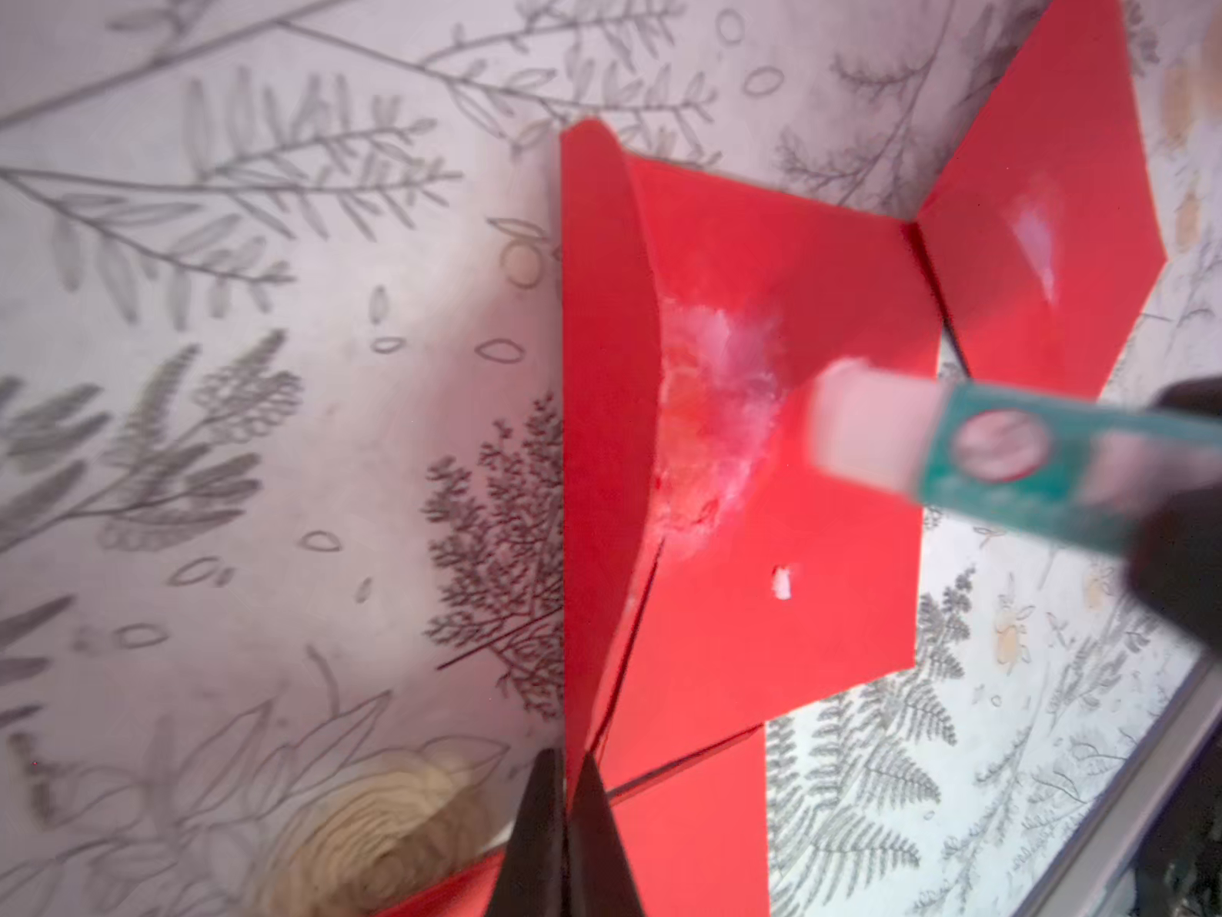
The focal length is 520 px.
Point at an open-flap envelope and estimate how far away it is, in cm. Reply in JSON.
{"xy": [779, 282], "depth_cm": 10.2}
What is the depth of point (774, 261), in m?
0.10
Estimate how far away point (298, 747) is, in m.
0.08
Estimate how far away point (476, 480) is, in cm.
8.6
